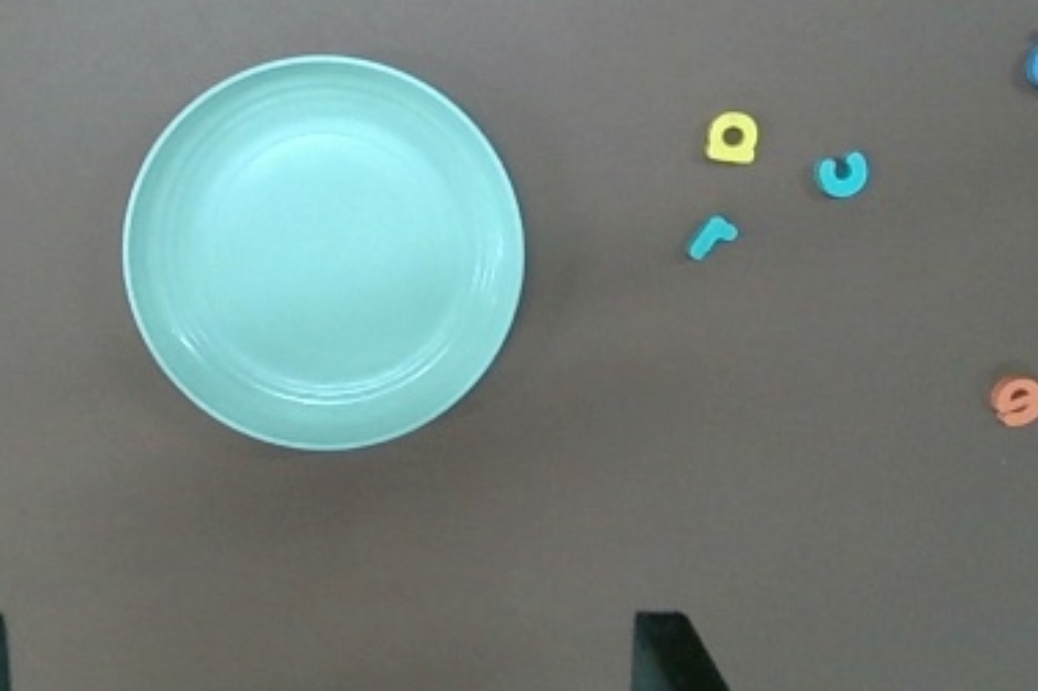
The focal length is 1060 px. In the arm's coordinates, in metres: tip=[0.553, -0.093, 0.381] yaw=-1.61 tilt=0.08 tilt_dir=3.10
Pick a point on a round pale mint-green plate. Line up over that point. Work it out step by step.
Round pale mint-green plate: at (320, 255)
Spot straight below the gripper: (371, 229)
Offset right in the picture ≈ -0.026 m
Offset up in the picture ≈ -0.012 m
Picture right, in the arm's axes = (cos(yaw), sin(yaw)) = (cos(-1.61), sin(-1.61)) = (-0.039, -0.999)
Picture up, in the arm's axes = (-sin(yaw), cos(yaw)) = (0.999, -0.039)
Move = offset right × picture right + offset up × picture up = -0.026 × (-0.039, -0.999) + (-0.012) × (0.999, -0.039) = (-0.011, 0.026) m
Target = tip + move = (0.553, -0.093) + (-0.011, 0.026) = (0.542, -0.067) m
Length of the move = √((-0.011)² + 0.026²) = 0.028 m
Already lined up (within 0.02 m)? 0.028 ≥ 0.02, so no
